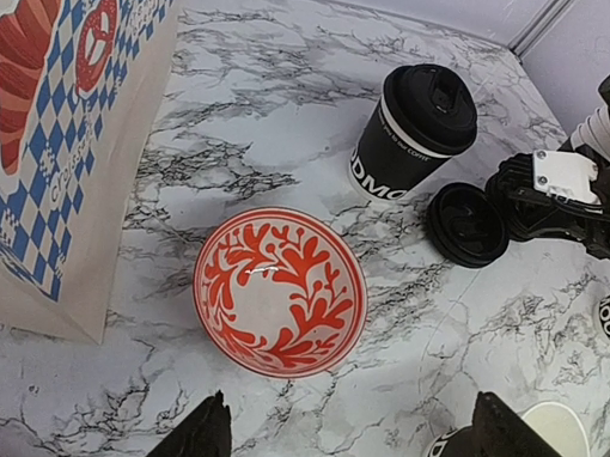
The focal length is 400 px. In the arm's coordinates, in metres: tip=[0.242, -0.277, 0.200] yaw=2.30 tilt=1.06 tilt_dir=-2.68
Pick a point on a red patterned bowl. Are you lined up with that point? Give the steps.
Red patterned bowl: at (280, 290)
Spot straight below the gripper: (234, 425)
Gap right in the picture: about 0.025 m
Gap up in the picture: about 0.101 m
Picture right, in the arm's axes = (cos(yaw), sin(yaw)) = (cos(2.30), sin(2.30)) = (-0.666, 0.746)
Picture up, in the arm's axes = (-sin(yaw), cos(yaw)) = (-0.746, -0.666)
Move = gap right * picture right + gap up * picture up = 0.025 * (-0.666, 0.746) + 0.101 * (-0.746, -0.666) = (-0.092, -0.049) m
New position = tip + move = (0.242, -0.277) + (-0.092, -0.049) = (0.150, -0.326) m
Length of the move = sqrt((-0.092)^2 + (-0.049)^2) = 0.104 m
Lined up (within 0.02 m)? 0.104 >= 0.02, so no
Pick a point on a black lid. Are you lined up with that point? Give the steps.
Black lid: at (428, 98)
Spot straight below the gripper: (234, 425)
Gap right in the picture: about 0.101 m
Gap up in the picture: about 0.230 m
Picture right, in the arm's axes = (cos(yaw), sin(yaw)) = (cos(2.30), sin(2.30)) = (-0.666, 0.746)
Picture up, in the arm's axes = (-sin(yaw), cos(yaw)) = (-0.746, -0.666)
Move = gap right * picture right + gap up * picture up = 0.101 * (-0.666, 0.746) + 0.230 * (-0.746, -0.666) = (-0.239, -0.078) m
New position = tip + move = (0.242, -0.277) + (-0.239, -0.078) = (0.003, -0.355) m
Length of the move = sqrt((-0.239)^2 + (-0.078)^2) = 0.251 m
Lined up (within 0.02 m)? 0.251 >= 0.02, so no
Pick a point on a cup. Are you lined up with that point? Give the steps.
Cup: at (424, 122)
Spot straight below the gripper: (234, 425)
Gap right in the picture: about 0.097 m
Gap up in the picture: about 0.208 m
Picture right, in the arm's axes = (cos(yaw), sin(yaw)) = (cos(2.30), sin(2.30)) = (-0.666, 0.746)
Picture up, in the arm's axes = (-sin(yaw), cos(yaw)) = (-0.746, -0.666)
Move = gap right * picture right + gap up * picture up = 0.097 * (-0.666, 0.746) + 0.208 * (-0.746, -0.666) = (-0.220, -0.066) m
New position = tip + move = (0.242, -0.277) + (-0.220, -0.066) = (0.022, -0.343) m
Length of the move = sqrt((-0.220)^2 + (-0.066)^2) = 0.230 m
Lined up (within 0.02 m)? 0.230 >= 0.02, so no
